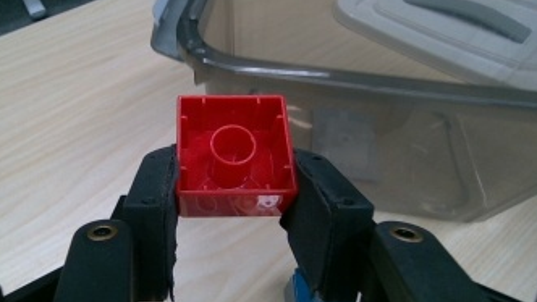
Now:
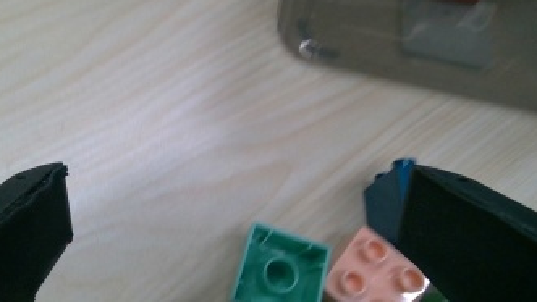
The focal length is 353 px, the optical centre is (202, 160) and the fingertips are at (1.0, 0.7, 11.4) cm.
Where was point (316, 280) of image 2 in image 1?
out of view
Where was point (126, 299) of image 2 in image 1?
out of view
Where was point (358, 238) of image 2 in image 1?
out of view
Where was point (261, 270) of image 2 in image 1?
out of view
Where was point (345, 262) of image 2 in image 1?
out of view
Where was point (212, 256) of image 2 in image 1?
out of view
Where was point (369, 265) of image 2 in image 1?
out of view
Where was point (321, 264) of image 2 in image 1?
out of view
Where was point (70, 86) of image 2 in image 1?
[63, 220]
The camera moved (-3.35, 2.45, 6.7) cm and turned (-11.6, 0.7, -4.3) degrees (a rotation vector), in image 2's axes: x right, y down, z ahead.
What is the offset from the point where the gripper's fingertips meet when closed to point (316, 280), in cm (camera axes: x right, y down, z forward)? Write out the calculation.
In image 1: out of view, so can't triangulate
Estimated depth ≈ 13.3 cm
Right of the camera = (x − centre x) × depth ÷ focal length = (316 − 202) × 13.3 ÷ 353 = 4.3 cm
Down from the camera = (y − centre y) × depth ÷ focal length = (280 − 160) × 13.3 ÷ 353 = 4.5 cm
Offset = (right, down, depth) − fingertips = (4.3, 4.5, 13.3) − (1.0, 0.7, 11.4) = (3.3, 3.8, 1.9) cm
Between the fingers? no
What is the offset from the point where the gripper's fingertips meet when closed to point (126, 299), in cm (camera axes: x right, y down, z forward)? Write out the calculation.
In image 1: out of view, so can't triangulate
Estimated depth ≈ 14.8 cm
Right of the camera = (x − centre x) × depth ÷ focal length = (126 − 202) × 14.8 ÷ 353 = -3.2 cm
Down from the camera = (y − centre y) × depth ÷ focal length = (299 − 160) × 14.8 ÷ 353 = 5.8 cm
Offset = (right, down, depth) − fingertips = (-3.2, 5.8, 14.8) − (1.0, 0.7, 11.4) = (-4.2, 5.1, 3.4) cm
Between the fingers? no
